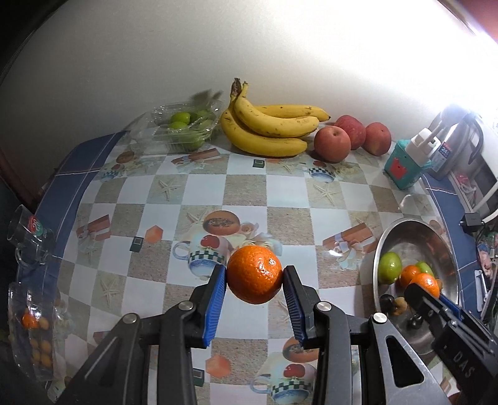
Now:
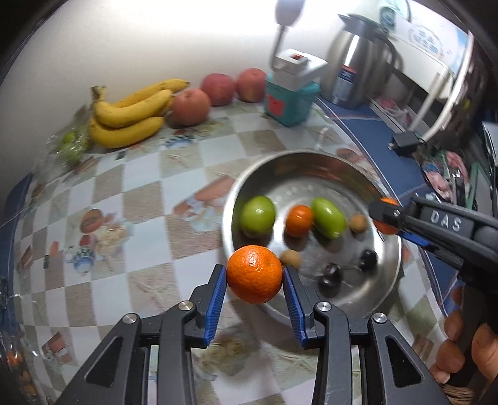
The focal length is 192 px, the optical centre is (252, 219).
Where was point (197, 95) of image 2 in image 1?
[343, 136]
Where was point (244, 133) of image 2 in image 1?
[374, 187]
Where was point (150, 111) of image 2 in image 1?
[299, 133]
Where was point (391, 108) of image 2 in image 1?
[464, 183]
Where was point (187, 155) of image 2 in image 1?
[332, 192]
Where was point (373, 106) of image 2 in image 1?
[451, 178]
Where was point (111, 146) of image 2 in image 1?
[245, 149]
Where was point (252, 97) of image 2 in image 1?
[376, 151]
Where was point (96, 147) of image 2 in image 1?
[221, 141]
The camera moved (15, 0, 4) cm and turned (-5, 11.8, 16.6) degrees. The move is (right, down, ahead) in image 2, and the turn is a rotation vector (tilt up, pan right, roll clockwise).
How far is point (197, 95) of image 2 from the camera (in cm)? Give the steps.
Same point in image 1: (343, 136)
Lens distortion: too large to triangulate
Depth ≈ 27.1 cm
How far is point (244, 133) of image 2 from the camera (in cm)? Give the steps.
Same point in image 1: (374, 187)
Lens distortion: too large to triangulate
Depth ≈ 30.4 cm
